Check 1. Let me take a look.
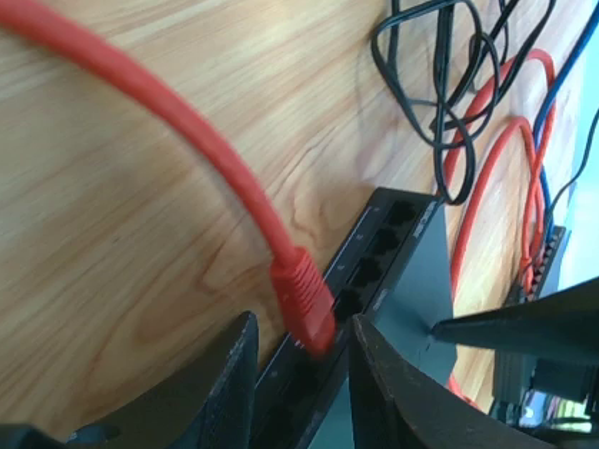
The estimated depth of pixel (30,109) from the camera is 8.9 centimetres.
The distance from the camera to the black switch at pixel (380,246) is 19.1 centimetres.
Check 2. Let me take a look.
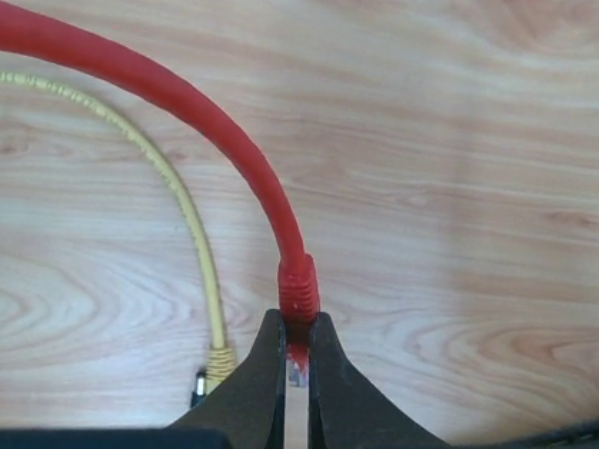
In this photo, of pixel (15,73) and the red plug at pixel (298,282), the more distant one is pixel (15,73).
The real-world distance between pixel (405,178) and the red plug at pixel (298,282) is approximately 14.7 centimetres.
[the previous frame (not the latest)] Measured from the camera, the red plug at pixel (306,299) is 14.4 centimetres away.
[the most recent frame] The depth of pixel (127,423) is 26.0 centimetres.
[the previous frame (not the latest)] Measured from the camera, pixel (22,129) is 8.8 centimetres away.
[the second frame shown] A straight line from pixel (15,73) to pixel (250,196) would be 11.2 centimetres long.
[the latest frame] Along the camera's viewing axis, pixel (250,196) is 26.2 centimetres out.
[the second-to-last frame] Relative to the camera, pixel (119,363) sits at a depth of 11.4 centimetres.
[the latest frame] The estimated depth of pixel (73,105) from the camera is 25.3 centimetres.
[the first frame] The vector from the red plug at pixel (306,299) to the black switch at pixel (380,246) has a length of 5.5 centimetres.
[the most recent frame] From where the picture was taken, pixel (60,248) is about 25.4 centimetres away.
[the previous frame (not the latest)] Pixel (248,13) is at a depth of 13.0 centimetres.
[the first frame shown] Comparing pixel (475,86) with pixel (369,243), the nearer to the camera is pixel (369,243).
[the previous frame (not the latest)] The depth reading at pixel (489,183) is 36.0 centimetres.
